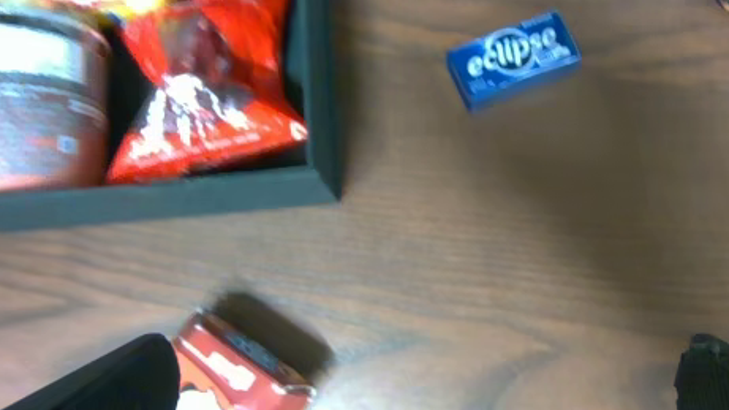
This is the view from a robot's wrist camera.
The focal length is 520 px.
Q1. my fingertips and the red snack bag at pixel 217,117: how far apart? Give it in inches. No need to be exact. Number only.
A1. 8

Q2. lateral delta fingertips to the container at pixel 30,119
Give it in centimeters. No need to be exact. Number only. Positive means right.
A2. -20

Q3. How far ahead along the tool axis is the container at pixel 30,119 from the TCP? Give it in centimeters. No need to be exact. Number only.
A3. 17

